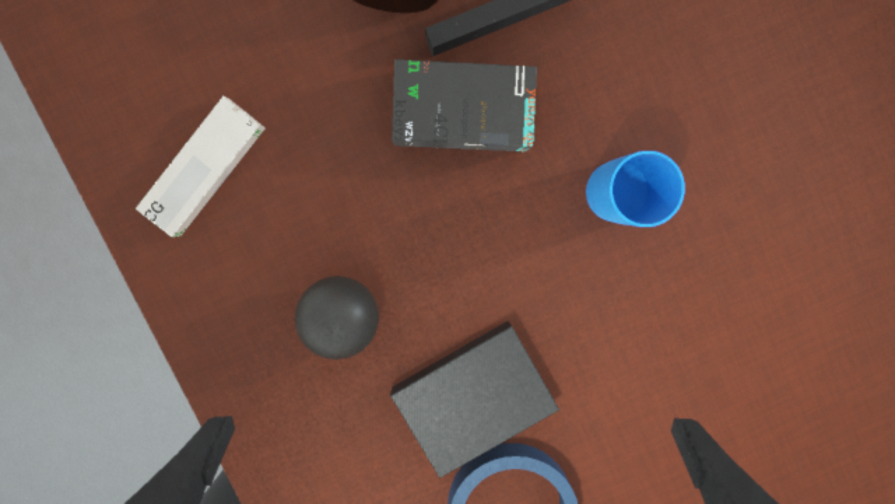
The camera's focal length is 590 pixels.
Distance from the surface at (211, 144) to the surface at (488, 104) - 19.1 centimetres
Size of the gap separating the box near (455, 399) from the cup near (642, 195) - 10.0 centimetres
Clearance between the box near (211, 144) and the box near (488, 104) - 9.2 centimetres
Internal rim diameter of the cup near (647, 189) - 4.4 centimetres
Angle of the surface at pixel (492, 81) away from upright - 90 degrees
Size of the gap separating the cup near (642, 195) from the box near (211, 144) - 23.4 centimetres
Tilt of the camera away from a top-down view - 5 degrees
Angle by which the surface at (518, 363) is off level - 0 degrees
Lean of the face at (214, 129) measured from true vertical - 90 degrees
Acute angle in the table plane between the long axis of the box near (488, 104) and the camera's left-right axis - 2 degrees
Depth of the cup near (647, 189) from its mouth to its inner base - 5.5 centimetres
